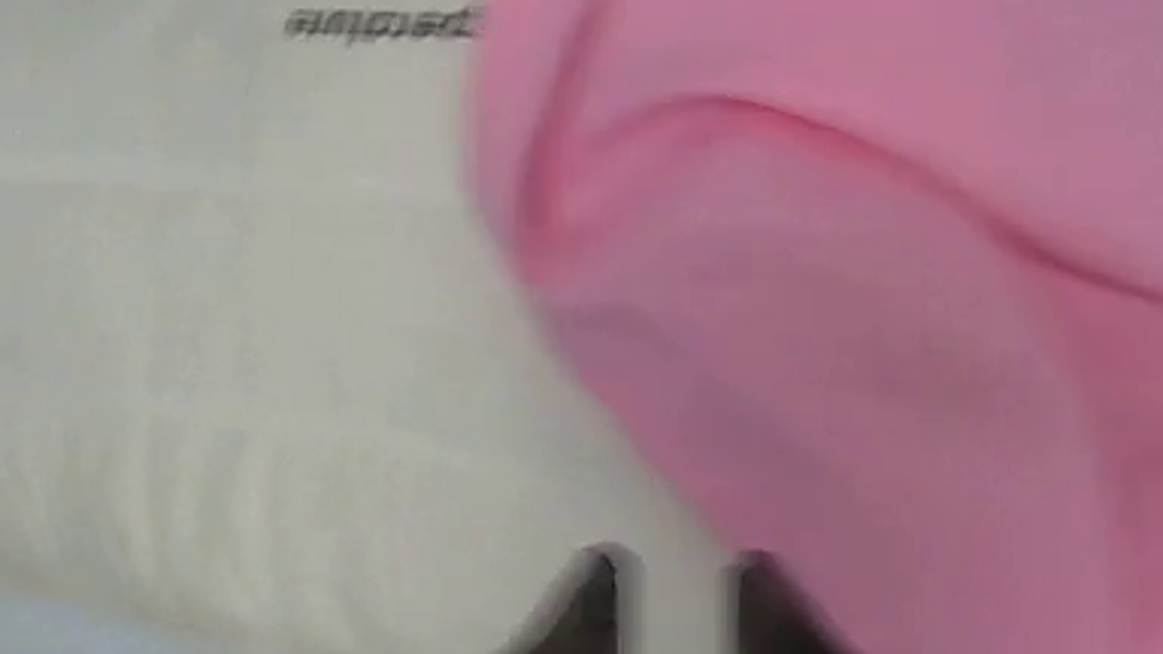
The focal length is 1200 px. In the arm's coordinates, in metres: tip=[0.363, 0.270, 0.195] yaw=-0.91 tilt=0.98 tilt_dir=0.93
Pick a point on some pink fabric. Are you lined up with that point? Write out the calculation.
Pink fabric: at (1064, 95)
Going straight down, the gripper lands at: (895, 536)
Gap right in the image ≈ 0.040 m
Gap up in the image ≈ 0.098 m
Image right, in the arm's axes = (cos(yaw), sin(yaw)) = (cos(-0.91), sin(-0.91)) = (0.614, -0.790)
Image up, in the arm's axes = (-sin(yaw), cos(yaw)) = (0.790, 0.614)
Move = gap right · image right + gap up · image up = 0.040 · (0.614, -0.790) + 0.098 · (0.790, 0.614) = (0.102, 0.029) m
New position = tip + move = (0.363, 0.270) + (0.102, 0.029) = (0.465, 0.299) m
Length of the move = √(0.102² + 0.029²) = 0.106 m
Lined up (within 0.02 m)? 0.106 ≥ 0.02, so no
